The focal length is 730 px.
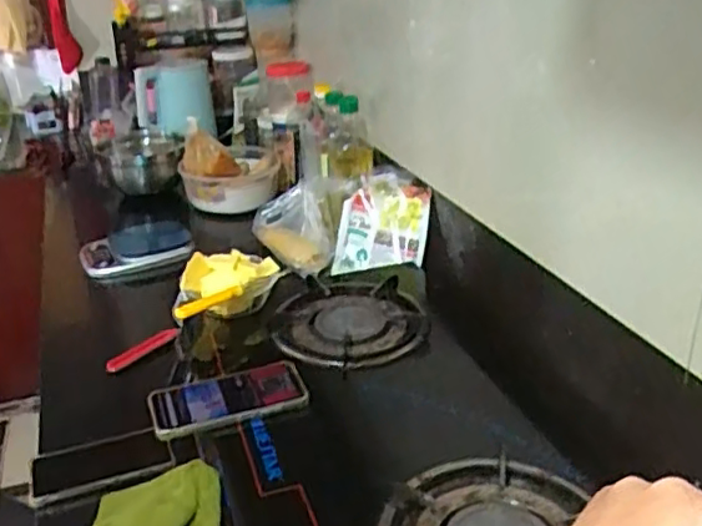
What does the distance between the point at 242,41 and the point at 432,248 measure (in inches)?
40.47

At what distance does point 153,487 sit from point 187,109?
4.437 ft

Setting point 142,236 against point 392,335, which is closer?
point 392,335

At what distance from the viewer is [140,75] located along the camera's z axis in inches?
71.23

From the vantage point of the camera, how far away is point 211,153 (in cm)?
160.0

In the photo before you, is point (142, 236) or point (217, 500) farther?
point (142, 236)

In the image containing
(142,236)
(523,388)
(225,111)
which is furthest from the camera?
(225,111)

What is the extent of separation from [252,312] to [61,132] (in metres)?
1.55

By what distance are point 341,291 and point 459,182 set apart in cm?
36.5

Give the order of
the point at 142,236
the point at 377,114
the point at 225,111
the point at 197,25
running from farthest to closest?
the point at 225,111, the point at 197,25, the point at 142,236, the point at 377,114

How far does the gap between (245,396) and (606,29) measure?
2.271ft

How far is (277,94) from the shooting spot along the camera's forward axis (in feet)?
5.36

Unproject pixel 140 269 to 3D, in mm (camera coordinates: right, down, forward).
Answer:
(-396, 13, 1354)

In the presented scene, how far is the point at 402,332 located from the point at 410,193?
288 mm

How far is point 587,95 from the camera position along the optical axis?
1136mm

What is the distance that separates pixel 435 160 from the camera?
1.35 metres

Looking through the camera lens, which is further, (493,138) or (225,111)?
(225,111)

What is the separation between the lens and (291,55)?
162.9 centimetres

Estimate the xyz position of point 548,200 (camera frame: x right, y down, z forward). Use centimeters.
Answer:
(34.7, -11.1, 129.6)

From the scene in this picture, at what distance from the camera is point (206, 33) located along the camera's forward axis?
1.77 metres

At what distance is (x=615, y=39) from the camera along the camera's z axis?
3.340ft

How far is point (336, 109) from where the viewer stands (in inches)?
49.71

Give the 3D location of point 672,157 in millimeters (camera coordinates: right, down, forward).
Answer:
(528, -173, 1212)
